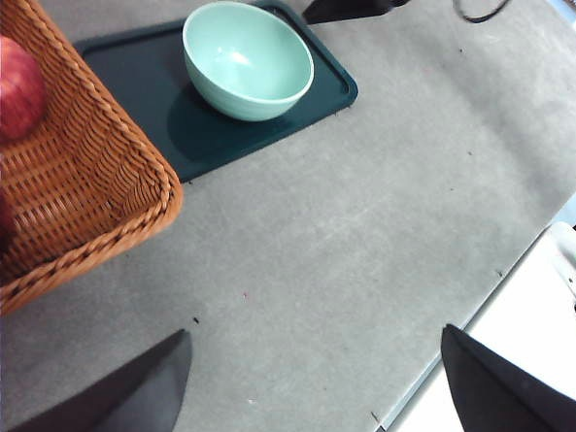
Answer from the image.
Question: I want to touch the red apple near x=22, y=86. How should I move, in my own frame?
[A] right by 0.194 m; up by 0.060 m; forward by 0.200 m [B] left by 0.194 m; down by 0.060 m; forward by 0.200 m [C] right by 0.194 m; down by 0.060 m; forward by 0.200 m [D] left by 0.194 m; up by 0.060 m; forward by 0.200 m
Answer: [D] left by 0.194 m; up by 0.060 m; forward by 0.200 m

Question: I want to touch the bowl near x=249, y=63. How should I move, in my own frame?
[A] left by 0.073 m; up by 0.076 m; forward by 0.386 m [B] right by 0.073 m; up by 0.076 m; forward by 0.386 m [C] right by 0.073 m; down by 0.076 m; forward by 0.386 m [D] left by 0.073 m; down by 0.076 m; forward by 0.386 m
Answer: [A] left by 0.073 m; up by 0.076 m; forward by 0.386 m

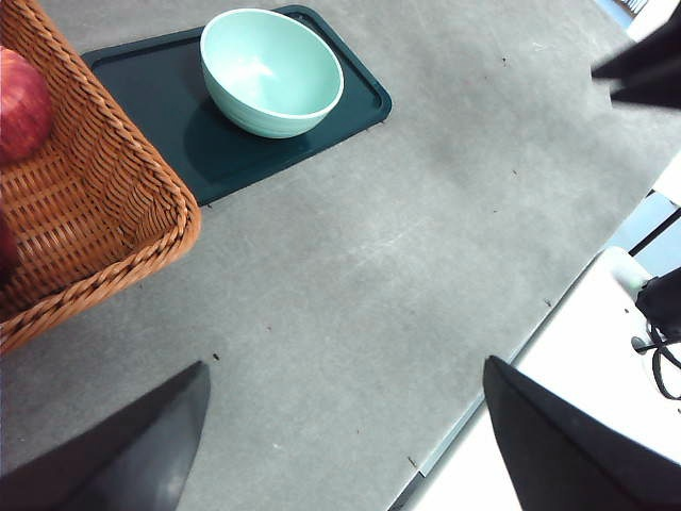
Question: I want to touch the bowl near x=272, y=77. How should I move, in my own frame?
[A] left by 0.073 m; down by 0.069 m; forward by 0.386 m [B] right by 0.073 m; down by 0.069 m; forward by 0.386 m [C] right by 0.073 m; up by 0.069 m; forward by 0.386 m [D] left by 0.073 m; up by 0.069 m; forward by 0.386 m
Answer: [D] left by 0.073 m; up by 0.069 m; forward by 0.386 m

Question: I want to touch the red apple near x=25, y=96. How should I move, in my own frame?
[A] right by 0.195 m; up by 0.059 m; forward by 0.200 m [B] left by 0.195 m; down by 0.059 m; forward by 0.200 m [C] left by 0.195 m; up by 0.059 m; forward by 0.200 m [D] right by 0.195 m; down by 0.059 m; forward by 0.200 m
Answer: [C] left by 0.195 m; up by 0.059 m; forward by 0.200 m

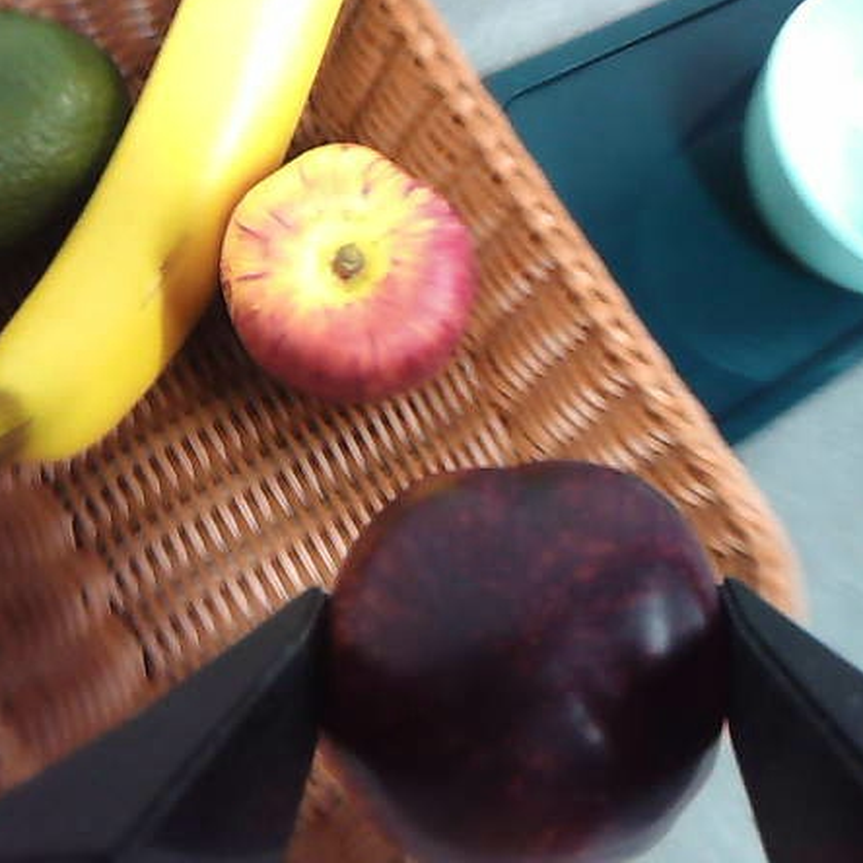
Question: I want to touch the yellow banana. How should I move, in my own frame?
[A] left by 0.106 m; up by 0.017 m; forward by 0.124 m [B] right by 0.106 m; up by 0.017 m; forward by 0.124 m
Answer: [A] left by 0.106 m; up by 0.017 m; forward by 0.124 m

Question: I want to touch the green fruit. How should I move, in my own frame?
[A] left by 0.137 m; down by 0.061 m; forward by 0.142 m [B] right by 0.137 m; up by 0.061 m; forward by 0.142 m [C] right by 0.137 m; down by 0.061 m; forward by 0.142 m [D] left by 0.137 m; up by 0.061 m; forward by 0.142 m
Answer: [D] left by 0.137 m; up by 0.061 m; forward by 0.142 m

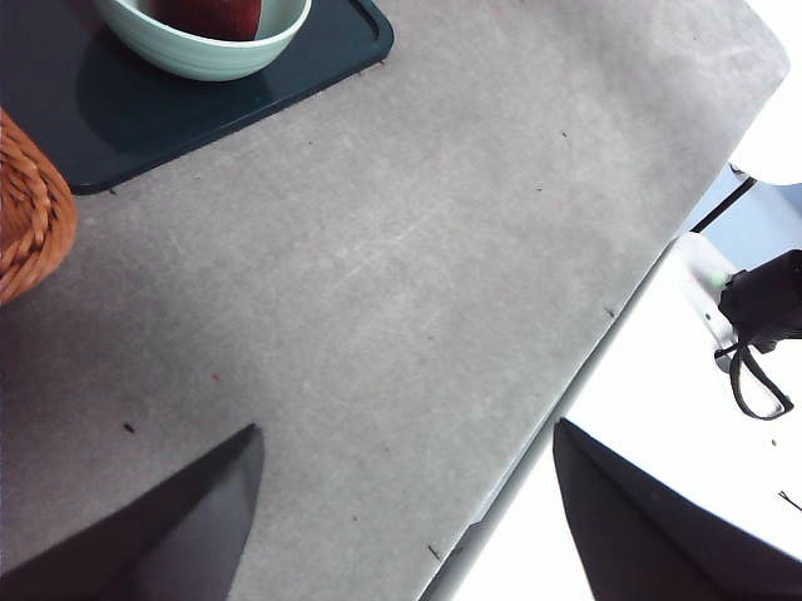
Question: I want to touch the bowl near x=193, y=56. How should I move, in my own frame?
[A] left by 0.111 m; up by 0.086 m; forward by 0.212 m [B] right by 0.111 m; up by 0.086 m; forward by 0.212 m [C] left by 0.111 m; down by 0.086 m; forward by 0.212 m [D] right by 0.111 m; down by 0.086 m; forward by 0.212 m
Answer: [A] left by 0.111 m; up by 0.086 m; forward by 0.212 m

